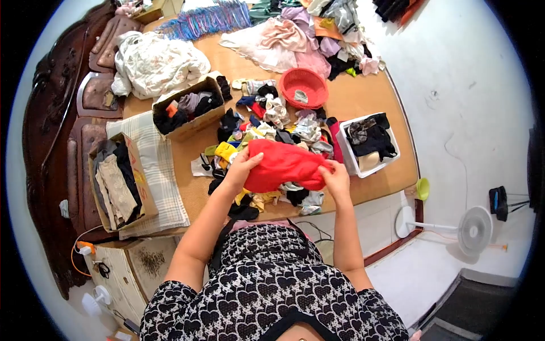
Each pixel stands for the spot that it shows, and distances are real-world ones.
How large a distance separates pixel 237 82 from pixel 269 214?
76.2 cm

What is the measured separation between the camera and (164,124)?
25.55 inches

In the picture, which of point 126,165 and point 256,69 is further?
point 256,69

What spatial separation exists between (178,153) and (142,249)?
578 millimetres

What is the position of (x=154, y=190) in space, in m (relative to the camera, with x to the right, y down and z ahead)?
(-0.588, 0.111, 0.720)

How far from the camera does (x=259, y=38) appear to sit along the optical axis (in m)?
0.963

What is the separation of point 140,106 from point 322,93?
1145 millimetres

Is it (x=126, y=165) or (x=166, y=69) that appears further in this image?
(x=166, y=69)

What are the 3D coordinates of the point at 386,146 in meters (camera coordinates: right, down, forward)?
(0.587, -0.114, 0.764)

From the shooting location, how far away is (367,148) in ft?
2.451

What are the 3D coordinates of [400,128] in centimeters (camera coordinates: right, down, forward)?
(100.6, -31.7, 108.9)

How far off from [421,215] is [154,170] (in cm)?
261.1

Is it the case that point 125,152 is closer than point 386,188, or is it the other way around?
point 125,152

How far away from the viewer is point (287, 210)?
876 millimetres

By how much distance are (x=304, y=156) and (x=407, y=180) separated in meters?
1.039

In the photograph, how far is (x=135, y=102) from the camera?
0.806m

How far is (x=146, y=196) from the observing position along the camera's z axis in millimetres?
632

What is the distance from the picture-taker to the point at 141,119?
2.436ft

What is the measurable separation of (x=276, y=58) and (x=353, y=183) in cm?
89.9

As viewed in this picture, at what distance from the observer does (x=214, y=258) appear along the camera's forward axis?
38.2cm

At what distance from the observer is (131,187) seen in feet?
1.845

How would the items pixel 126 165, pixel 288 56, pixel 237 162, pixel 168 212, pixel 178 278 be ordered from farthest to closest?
pixel 288 56, pixel 168 212, pixel 126 165, pixel 237 162, pixel 178 278

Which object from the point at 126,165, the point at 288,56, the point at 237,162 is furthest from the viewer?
the point at 288,56
